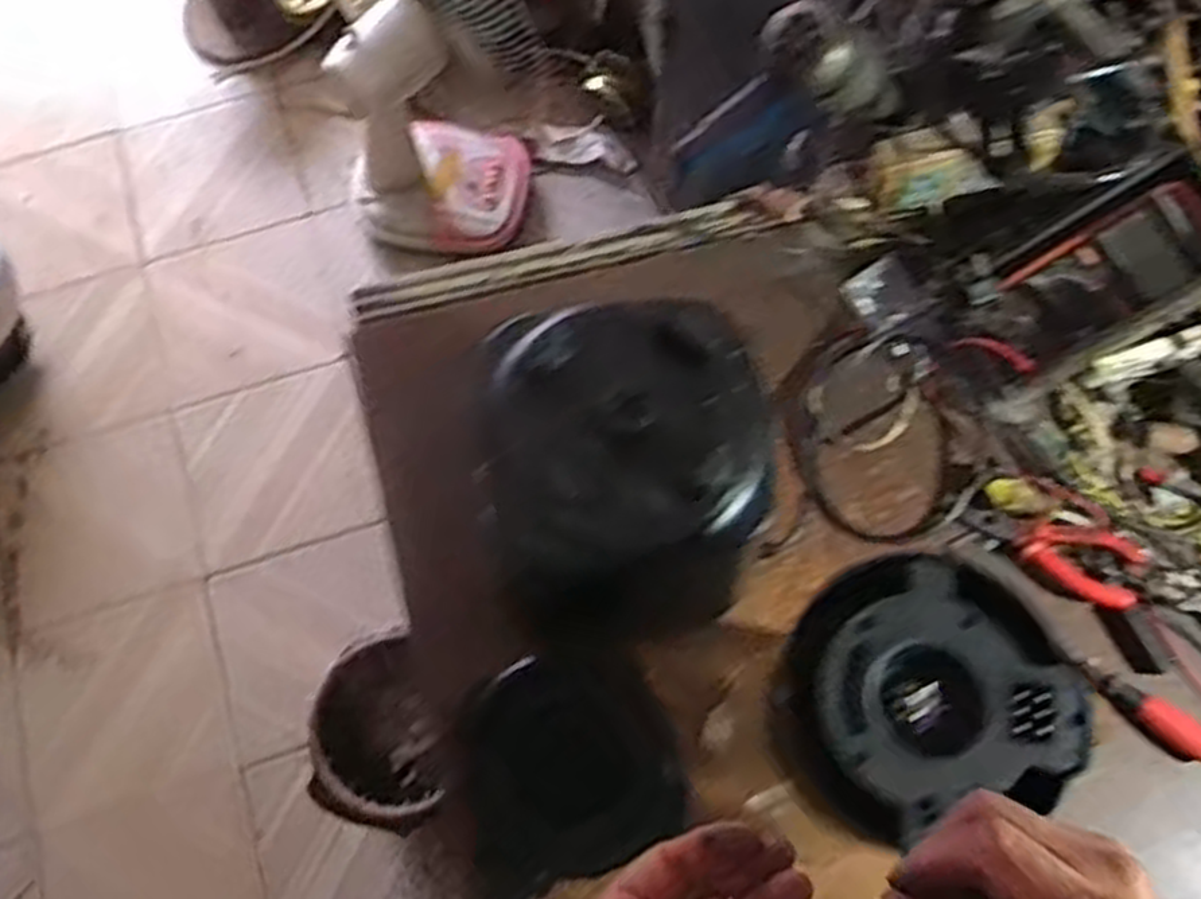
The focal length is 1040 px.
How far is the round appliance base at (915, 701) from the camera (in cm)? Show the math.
Edge pixels: (774, 703), (1091, 703)
Actual span across the line of sight ≈ 15.9 cm
Span in the image = 1091 - 774 = 317 px
Distance = focal length * actual span / span in the image = 1040 * 15.9 / 317 = 52.2 cm
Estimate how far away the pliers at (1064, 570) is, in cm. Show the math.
Edge pixels: (1016, 536), (1140, 602)
Actual span across the line of sight ≈ 10.4 cm
Span in the image = sqrt((1140 - 1016)^2 + (602 - 536)^2) = 140 px
Distance = focal length * actual span / span in the image = 1040 * 10.4 / 140 = 77.3 cm
